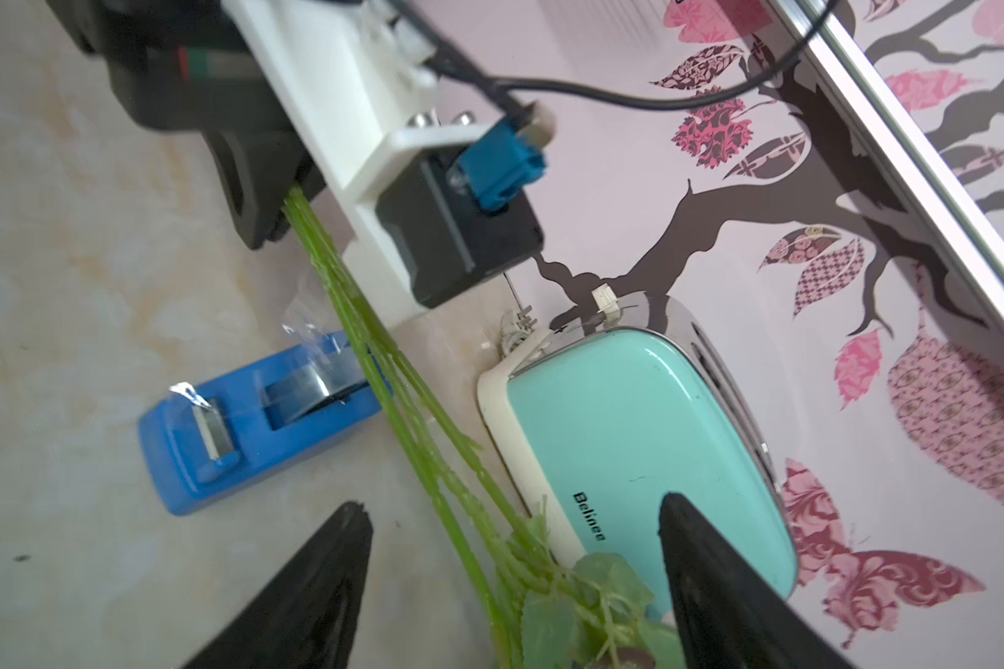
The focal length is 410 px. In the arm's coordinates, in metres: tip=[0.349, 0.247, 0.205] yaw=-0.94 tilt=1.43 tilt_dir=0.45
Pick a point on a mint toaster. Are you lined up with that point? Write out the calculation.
Mint toaster: at (612, 407)
Spot straight below the gripper: (163, 652)
Offset right in the picture ≈ 0.192 m
Offset up in the picture ≈ 0.161 m
Picture right, in the arm's axes = (cos(yaw), sin(yaw)) = (cos(-0.94), sin(-0.94)) = (0.590, -0.808)
Picture up, in the arm's axes = (-sin(yaw), cos(yaw)) = (0.808, 0.590)
Move = offset right · picture right + offset up · picture up = 0.192 · (0.590, -0.808) + 0.161 · (0.808, 0.590) = (0.243, -0.060) m
New position = tip + move = (0.349, 0.247) + (0.243, -0.060) = (0.592, 0.187) m
Length of the move = √(0.243² + (-0.060)²) = 0.250 m
Lined up (within 0.02 m)? 0.250 ≥ 0.02, so no
